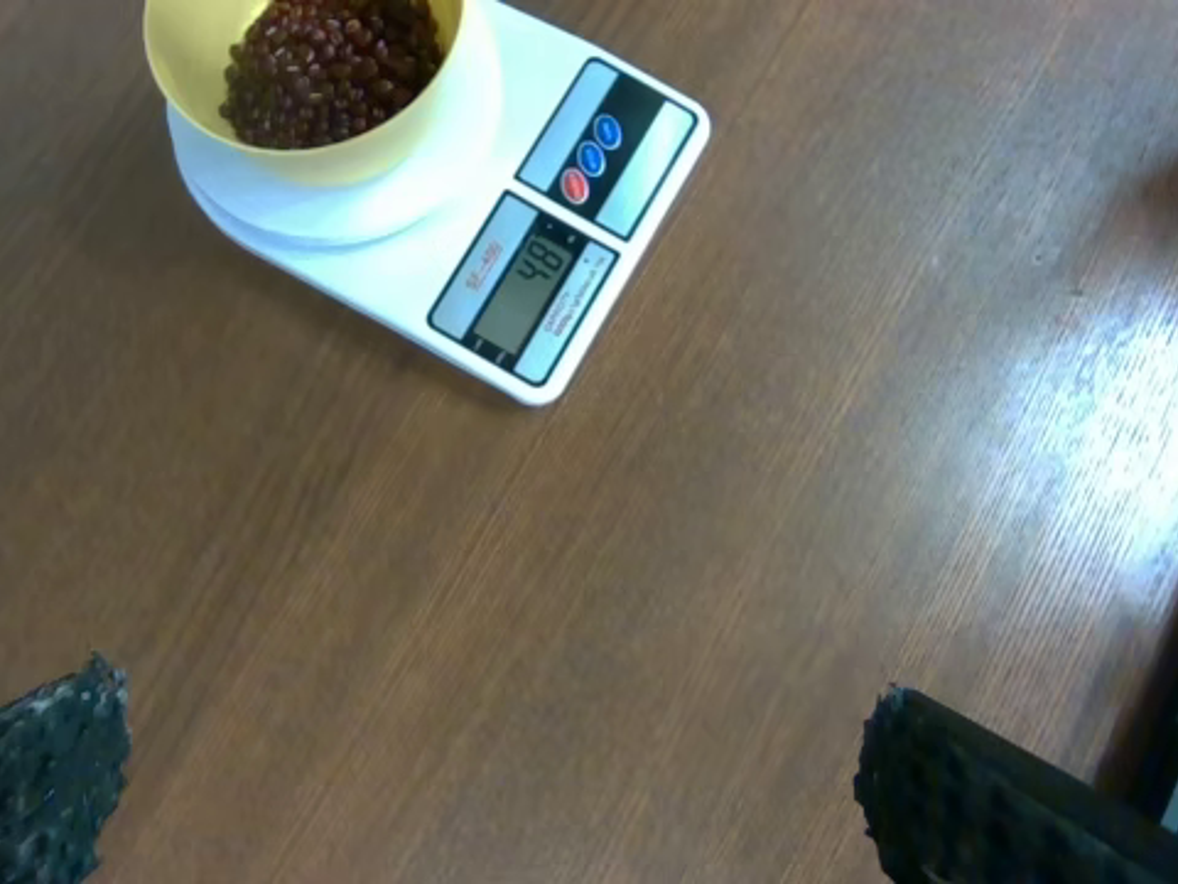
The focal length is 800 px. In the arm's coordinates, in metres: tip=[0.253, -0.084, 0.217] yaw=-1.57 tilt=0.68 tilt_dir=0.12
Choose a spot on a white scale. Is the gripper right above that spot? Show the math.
White scale: pixel (482, 246)
Spot straight below the gripper: (556, 652)
Offset right in the image ≈ -0.030 m
Offset up in the image ≈ 0.164 m
Image right, in the arm's axes = (cos(yaw), sin(yaw)) = (cos(-1.57), sin(-1.57)) = (0.001, -1.000)
Image up, in the arm's axes = (-sin(yaw), cos(yaw)) = (1.000, 0.001)
Move = offset right · image right + offset up · image up = -0.030 · (0.001, -1.000) + 0.164 · (1.000, 0.001) = (0.164, 0.030) m
Target = tip + move = (0.253, -0.084) + (0.164, 0.030) = (0.417, -0.054) m
Length of the move = √(0.164² + 0.030²) = 0.167 m
Lined up (within 0.02 m)? 0.167 ≥ 0.02, so no
